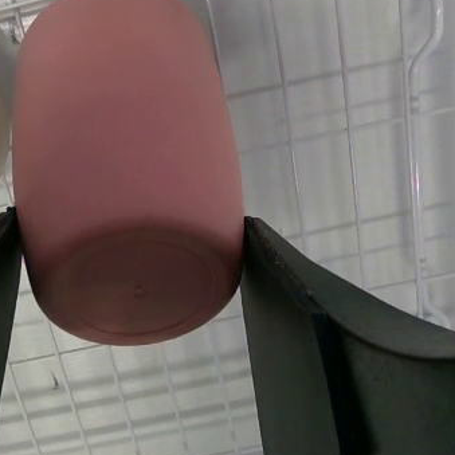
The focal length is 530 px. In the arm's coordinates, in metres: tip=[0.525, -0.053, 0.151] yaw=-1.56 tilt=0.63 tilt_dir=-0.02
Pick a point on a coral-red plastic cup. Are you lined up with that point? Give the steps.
Coral-red plastic cup: pixel (126, 179)
Going straight down, the gripper lands at: (132, 228)
Error right in the picture ≈ -0.001 m
Error up in the picture ≈ 0.021 m
Picture right, in the arm's axes = (cos(yaw), sin(yaw)) = (cos(-1.56), sin(-1.56)) = (0.011, -1.000)
Picture up, in the arm's axes = (-sin(yaw), cos(yaw)) = (1.000, 0.011)
Move = error right * picture right + error up * picture up = -0.001 * (0.011, -1.000) + 0.021 * (1.000, 0.011) = (0.021, 0.001) m
Target = tip + move = (0.525, -0.053) + (0.021, 0.001) = (0.546, -0.052) m
Distance to move = sqrt(0.021^2 + 0.001^2) = 0.021 m
Lined up (within 0.02 m)? 0.021 >= 0.02, so no
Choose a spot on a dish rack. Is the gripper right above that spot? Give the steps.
Dish rack: pixel (345, 15)
Going straight down, the gripper lands at: (132, 228)
Error right in the picture ≈ 0.105 m
Error up in the picture ≈ 0.064 m
Picture right, in the arm's axes = (cos(yaw), sin(yaw)) = (cos(-1.56), sin(-1.56)) = (0.011, -1.000)
Picture up, in the arm's axes = (-sin(yaw), cos(yaw)) = (1.000, 0.011)
Move = error right * picture right + error up * picture up = 0.105 * (0.011, -1.000) + 0.064 * (1.000, 0.011) = (0.065, -0.104) m
Target = tip + move = (0.525, -0.053) + (0.065, -0.104) = (0.590, -0.157) m
Distance to move = sqrt(0.065^2 + (-0.104)^2) = 0.123 m
Lined up (within 0.02 m)? 0.123 >= 0.02, so no
